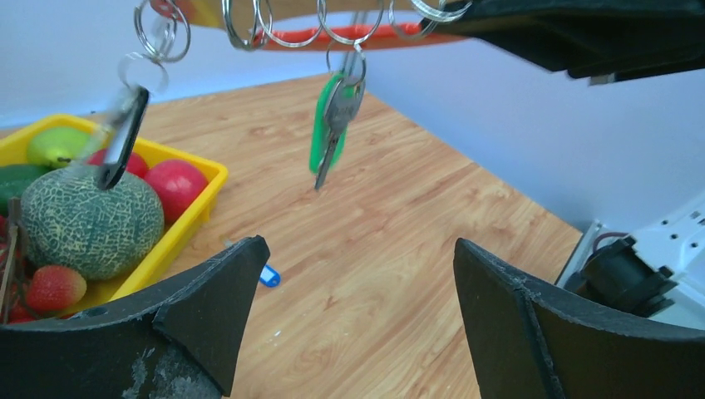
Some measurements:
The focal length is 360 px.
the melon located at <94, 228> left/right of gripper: Left.
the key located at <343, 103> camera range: 14.1 centimeters.
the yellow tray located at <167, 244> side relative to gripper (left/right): Left.
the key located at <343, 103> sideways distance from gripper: 0.5 centimeters to the left.
